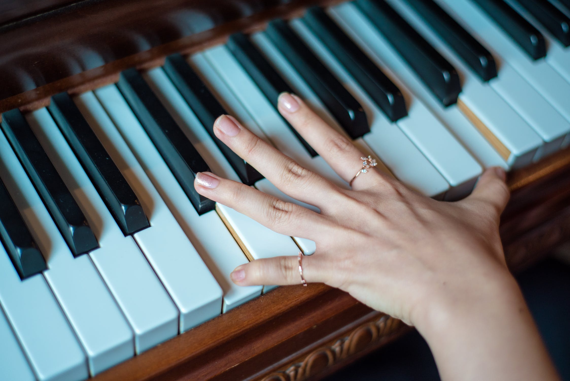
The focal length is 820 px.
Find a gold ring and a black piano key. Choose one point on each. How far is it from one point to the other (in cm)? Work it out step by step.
Gold ring: at (301, 268), depth ≈ 41.3 cm
Black piano key: at (166, 136), depth ≈ 44.6 cm
Offset across the image ≈ 10.1 cm
Depth offset = 44.6 − 41.3 = 3.3 cm
Straight-line distance = √(offset across the image² + depth offset²) = √(10.1² + 3.3²) = 10.6 cm
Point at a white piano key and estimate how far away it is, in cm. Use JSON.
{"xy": [111, 243], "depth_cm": 41.2}
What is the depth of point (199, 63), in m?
0.50
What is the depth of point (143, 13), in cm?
45.7
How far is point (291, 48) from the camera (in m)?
0.51
